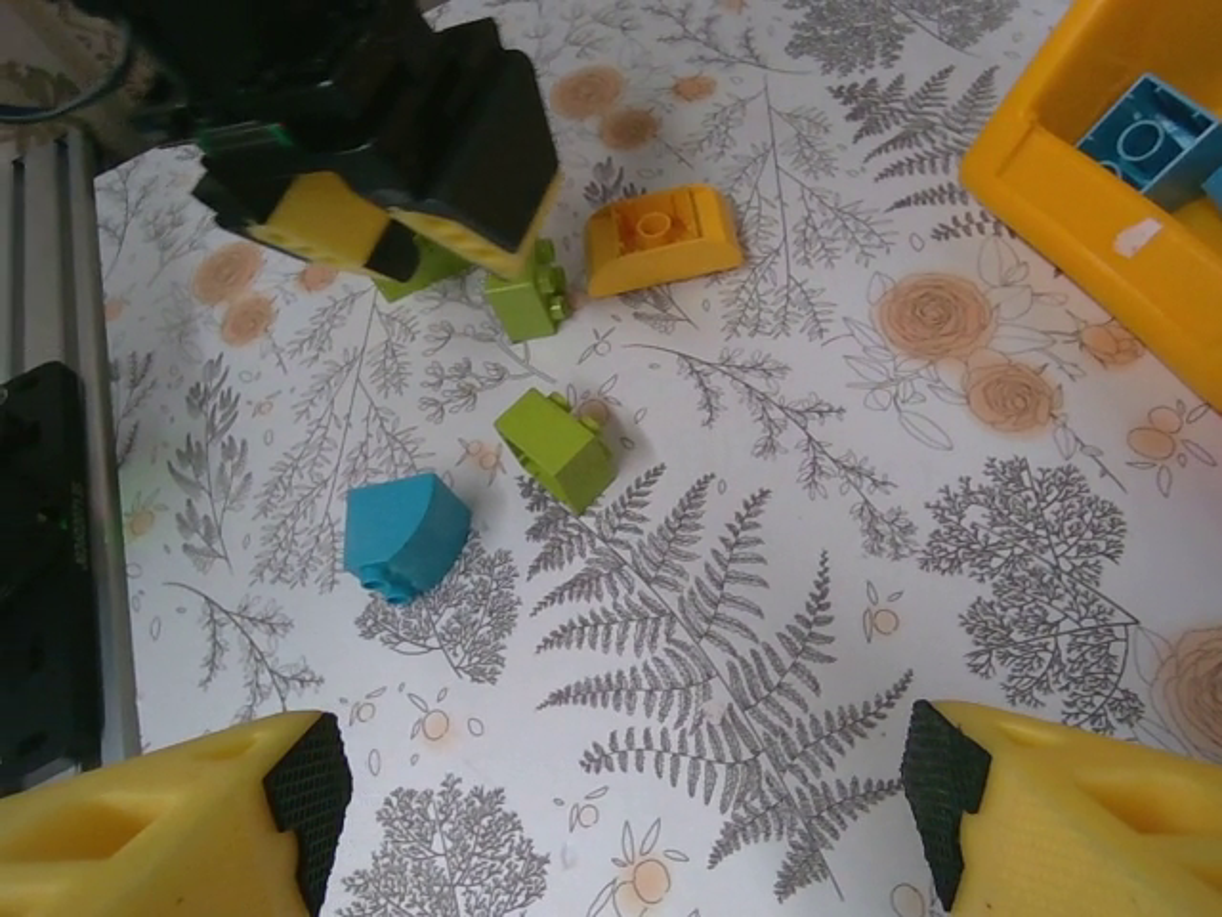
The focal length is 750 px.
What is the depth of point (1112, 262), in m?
0.226
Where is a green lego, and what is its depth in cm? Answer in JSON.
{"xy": [558, 447], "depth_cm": 24.1}
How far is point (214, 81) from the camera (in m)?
0.187
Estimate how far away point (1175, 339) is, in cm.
21.3
